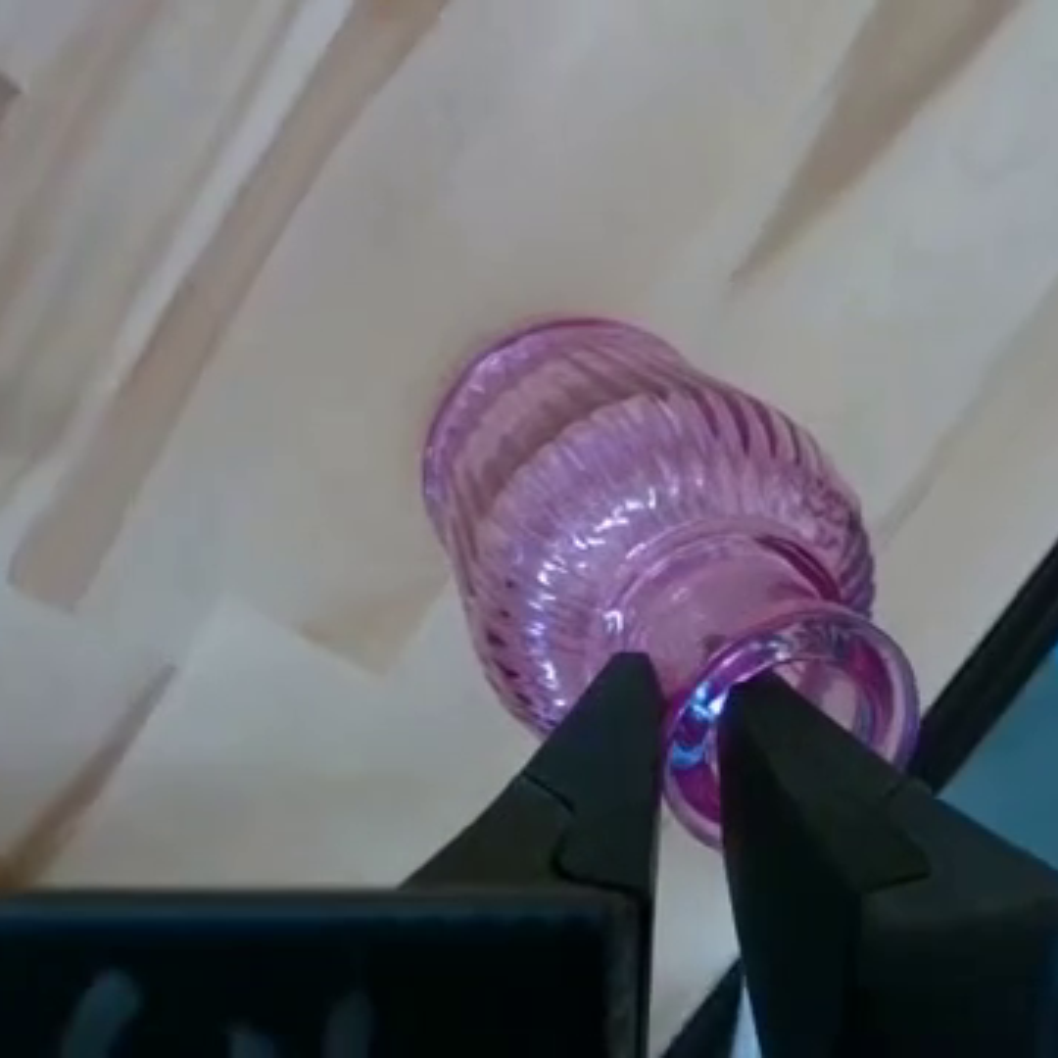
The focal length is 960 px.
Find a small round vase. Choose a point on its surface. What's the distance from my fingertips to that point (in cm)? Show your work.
Where the fingertips would meet: at (697, 703), depth: about 11.0 cm
Small round vase: at (633, 545), depth: about 11.7 cm
Ahead = object depth - fingertip depth = 11.7 - 11.0 = 0.7 cm
Right of the fingertips: about -0.7 cm
Down from the fingertips: about -1.8 cm
Straight-line distance = sqrt(ahead^2 + right^2 + down^2) = sqrt(0.7^2 + (-0.7)^2 + (-1.8)^2) = 2.1 cm
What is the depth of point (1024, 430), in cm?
26.0
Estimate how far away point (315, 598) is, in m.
0.237
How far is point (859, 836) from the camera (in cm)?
6.6
